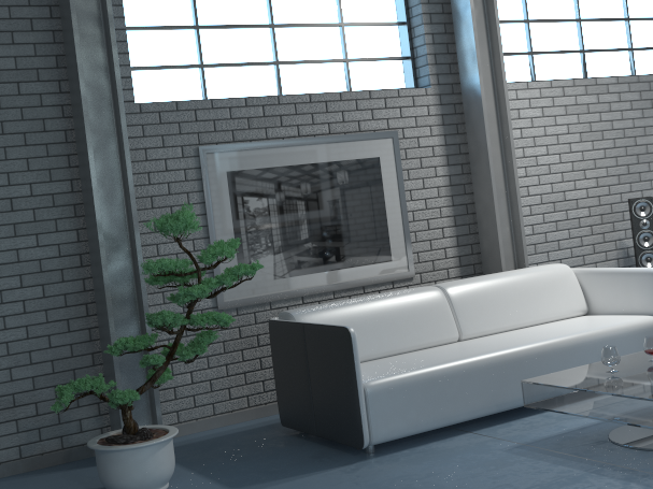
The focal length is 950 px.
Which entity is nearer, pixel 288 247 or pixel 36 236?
pixel 36 236

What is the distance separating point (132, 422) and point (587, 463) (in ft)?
6.87

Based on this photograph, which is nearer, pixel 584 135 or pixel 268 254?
pixel 268 254

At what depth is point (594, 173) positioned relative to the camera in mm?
7508

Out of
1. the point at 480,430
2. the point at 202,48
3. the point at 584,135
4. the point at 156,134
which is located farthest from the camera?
the point at 584,135

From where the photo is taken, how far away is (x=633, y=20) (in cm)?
807

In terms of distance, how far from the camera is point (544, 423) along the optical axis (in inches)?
200

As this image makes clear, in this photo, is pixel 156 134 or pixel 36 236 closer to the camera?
pixel 36 236

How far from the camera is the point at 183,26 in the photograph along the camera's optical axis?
596 cm

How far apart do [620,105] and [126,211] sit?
14.0 feet

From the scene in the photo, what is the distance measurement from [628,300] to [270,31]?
285 cm

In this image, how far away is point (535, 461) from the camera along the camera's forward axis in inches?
174

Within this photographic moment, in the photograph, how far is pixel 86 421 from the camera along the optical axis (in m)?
5.39

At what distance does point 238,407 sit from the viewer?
5.89 meters

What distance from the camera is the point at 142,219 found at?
18.4ft

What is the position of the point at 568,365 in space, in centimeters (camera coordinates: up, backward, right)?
(-67, -541, 133)

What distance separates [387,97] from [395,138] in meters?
0.28

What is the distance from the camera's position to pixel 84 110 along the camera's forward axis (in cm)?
513

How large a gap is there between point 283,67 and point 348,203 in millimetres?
1012

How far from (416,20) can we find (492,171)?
3.94 ft

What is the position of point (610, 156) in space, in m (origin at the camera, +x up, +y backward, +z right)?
(0.69, -7.60, 2.21)

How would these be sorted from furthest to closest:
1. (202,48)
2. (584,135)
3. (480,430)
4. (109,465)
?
1. (584,135)
2. (202,48)
3. (480,430)
4. (109,465)

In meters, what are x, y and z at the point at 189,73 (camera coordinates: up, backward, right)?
(1.09, -6.00, -0.87)
